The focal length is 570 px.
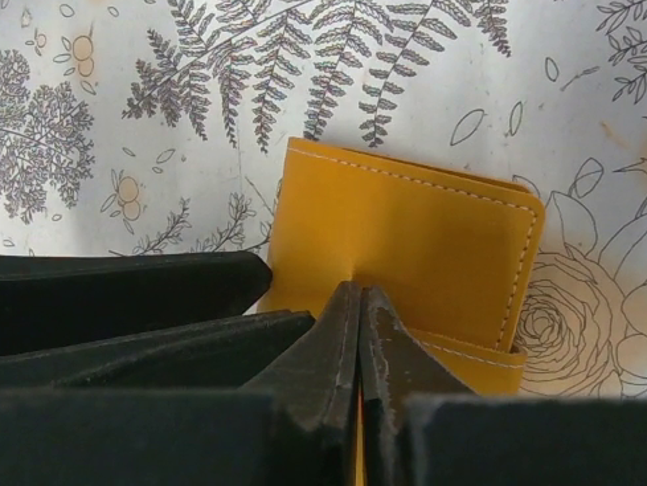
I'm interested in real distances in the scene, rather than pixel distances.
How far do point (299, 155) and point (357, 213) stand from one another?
1.02 inches

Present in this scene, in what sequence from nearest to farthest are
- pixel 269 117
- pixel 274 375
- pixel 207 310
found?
pixel 274 375 → pixel 207 310 → pixel 269 117

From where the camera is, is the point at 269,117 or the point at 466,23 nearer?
the point at 466,23

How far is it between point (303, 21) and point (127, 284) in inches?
3.73

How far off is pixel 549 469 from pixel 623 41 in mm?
136

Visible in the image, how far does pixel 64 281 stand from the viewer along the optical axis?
14.3 cm

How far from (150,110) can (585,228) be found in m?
0.153

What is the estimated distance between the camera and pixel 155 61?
20.8 cm

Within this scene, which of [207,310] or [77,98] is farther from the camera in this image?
[77,98]

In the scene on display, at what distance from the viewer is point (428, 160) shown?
161 mm

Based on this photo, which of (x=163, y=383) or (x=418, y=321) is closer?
(x=163, y=383)

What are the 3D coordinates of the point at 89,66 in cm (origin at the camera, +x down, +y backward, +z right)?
(-6.8, -22.4, -9.0)

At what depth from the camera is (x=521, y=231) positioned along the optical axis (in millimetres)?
135

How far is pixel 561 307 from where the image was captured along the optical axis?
0.146 m

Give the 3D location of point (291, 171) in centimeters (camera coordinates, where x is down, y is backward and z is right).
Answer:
(-2.1, -16.7, -0.9)

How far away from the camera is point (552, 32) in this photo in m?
0.143

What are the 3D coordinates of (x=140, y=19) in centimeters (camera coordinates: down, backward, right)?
(-8.1, -21.0, -6.6)

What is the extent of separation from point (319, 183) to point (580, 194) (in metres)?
0.069

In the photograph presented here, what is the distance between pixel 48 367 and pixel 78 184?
13.7 centimetres

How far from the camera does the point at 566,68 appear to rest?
14.1 centimetres

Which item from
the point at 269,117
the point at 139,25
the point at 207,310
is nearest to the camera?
the point at 207,310

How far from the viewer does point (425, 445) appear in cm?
3.3

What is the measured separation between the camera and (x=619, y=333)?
0.456 ft
